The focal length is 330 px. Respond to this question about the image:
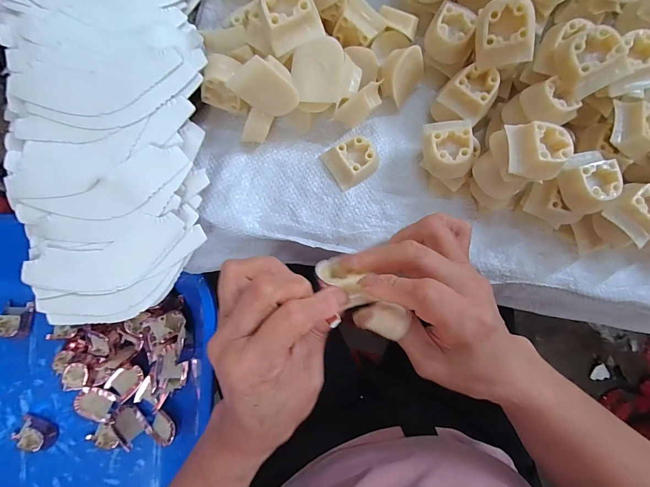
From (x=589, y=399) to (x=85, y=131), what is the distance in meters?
0.406

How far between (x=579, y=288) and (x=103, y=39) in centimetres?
43.7

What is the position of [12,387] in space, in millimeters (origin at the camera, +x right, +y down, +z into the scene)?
(-449, 207, 478)

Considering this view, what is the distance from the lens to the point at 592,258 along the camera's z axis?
297mm

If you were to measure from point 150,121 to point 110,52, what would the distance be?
0.057m

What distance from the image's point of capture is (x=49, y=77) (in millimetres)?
236

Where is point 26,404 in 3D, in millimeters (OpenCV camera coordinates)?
(-431, 231, 479)

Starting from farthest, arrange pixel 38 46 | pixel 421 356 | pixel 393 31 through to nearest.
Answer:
pixel 393 31
pixel 38 46
pixel 421 356

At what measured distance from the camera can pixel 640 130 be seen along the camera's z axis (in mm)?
244

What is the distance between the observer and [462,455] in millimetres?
277

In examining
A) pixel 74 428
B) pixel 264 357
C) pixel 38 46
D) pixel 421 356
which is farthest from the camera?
pixel 74 428

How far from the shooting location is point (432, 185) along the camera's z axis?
29.8cm

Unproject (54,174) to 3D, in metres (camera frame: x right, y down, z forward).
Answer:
(-0.193, -0.049, 0.237)

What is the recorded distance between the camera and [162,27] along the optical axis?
10.22 inches

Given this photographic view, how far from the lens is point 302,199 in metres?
0.287

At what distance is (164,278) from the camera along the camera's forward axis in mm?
260

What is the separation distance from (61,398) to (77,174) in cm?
42.7

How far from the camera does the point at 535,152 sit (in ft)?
0.740

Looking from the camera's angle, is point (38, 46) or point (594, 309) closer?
point (38, 46)

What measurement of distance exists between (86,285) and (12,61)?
0.168 metres

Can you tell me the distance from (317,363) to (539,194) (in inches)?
8.57

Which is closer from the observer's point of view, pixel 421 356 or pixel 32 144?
pixel 421 356

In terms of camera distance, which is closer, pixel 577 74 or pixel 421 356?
pixel 421 356
